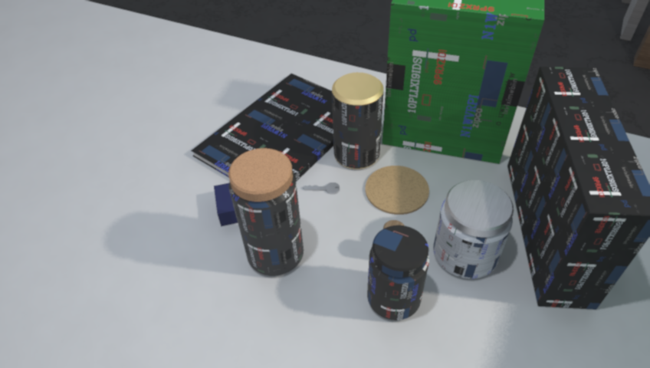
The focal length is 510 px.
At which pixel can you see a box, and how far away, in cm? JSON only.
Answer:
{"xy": [457, 73], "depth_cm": 62.7}

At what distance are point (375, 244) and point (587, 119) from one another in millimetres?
254

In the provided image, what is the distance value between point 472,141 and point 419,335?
0.934ft

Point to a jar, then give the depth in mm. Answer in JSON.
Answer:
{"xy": [267, 210], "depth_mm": 509}

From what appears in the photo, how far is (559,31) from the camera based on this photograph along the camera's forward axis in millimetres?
2369

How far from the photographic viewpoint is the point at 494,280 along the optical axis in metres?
0.590

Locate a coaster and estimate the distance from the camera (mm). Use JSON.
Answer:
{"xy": [397, 189], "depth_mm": 684}

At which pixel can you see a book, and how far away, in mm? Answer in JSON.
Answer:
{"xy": [277, 126], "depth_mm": 766}

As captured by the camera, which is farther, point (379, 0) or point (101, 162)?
point (379, 0)

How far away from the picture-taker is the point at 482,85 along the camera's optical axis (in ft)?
2.065

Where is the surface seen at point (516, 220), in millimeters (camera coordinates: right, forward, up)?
(243, 647, -46)

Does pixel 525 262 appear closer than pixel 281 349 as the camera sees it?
No

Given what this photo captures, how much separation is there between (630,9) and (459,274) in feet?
7.451

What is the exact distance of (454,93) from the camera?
2.133 feet

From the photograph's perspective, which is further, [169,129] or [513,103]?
[169,129]

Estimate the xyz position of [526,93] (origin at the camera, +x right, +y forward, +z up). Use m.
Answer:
(0.821, 2.075, 0.369)

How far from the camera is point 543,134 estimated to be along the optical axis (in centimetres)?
57.0

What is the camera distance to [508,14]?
55.8cm

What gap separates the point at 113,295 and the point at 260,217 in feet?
0.717

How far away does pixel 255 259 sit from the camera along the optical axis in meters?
0.581

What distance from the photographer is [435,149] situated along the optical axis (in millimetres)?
727
